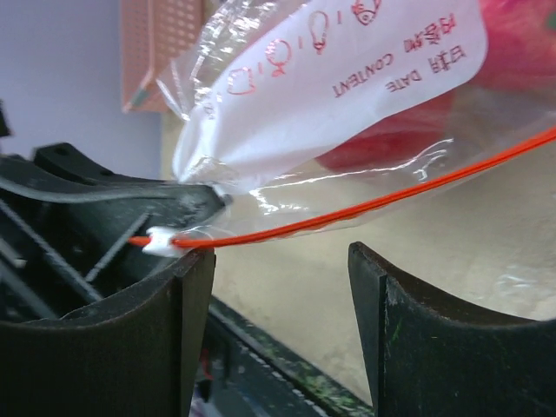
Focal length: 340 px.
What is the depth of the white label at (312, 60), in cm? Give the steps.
Real size ≈ 4.6 cm
Endpoints: (290, 16), (351, 136)
Size in the image = sqrt((351 - 290)^2 + (136 - 16)^2) = 135 px
Distance = focal length * real size / size in the image = 340 * 4.6 / 135 = 11.6 cm
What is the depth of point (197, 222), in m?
0.15
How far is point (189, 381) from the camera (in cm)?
11.0
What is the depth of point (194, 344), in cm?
11.5
